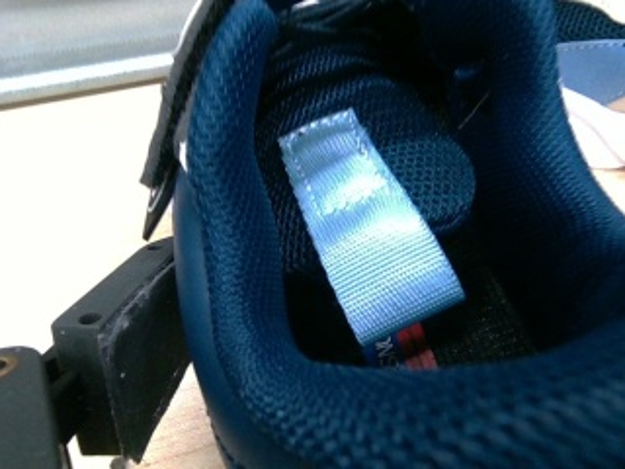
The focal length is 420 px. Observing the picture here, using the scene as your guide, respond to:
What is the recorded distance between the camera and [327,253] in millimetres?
71

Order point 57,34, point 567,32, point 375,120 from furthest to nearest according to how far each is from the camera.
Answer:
point 57,34 → point 567,32 → point 375,120

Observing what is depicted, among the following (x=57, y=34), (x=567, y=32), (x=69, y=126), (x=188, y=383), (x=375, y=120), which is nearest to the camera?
(x=375, y=120)

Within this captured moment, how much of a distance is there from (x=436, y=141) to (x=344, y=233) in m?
0.029

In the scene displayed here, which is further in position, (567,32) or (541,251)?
(567,32)

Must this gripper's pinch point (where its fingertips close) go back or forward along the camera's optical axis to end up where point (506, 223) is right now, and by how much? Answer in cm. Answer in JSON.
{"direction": "back", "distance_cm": 3.8}

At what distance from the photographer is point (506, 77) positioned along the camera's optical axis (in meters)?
0.068

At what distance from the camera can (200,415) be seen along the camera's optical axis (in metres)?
0.116

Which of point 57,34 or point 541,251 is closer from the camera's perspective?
point 541,251

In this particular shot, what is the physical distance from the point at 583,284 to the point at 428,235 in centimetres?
2.4

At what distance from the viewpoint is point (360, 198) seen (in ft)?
0.246

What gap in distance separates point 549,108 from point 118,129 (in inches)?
6.48

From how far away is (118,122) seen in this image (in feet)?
0.594

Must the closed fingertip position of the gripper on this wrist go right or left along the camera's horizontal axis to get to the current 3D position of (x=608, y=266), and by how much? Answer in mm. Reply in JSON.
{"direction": "right", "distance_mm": 23}

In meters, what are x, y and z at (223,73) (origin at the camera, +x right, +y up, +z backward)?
(-0.011, 0.020, -0.054)

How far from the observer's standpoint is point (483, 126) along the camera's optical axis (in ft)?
0.247

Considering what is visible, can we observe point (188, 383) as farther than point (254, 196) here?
Yes

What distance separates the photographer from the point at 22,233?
0.494 feet

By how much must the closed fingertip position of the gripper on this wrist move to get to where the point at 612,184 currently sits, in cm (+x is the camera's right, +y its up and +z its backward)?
(10.4, 2.7, -5.2)

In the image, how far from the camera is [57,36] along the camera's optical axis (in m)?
0.206

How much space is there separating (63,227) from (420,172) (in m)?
0.130

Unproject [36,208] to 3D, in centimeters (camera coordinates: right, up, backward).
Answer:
(-9.8, 0.9, -15.7)

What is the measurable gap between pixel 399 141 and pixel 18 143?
162mm

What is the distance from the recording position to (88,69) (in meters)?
0.189

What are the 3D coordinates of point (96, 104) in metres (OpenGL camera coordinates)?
(-0.092, 0.056, -0.187)

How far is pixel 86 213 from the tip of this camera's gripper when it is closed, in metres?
0.108

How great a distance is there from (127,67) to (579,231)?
0.191 m
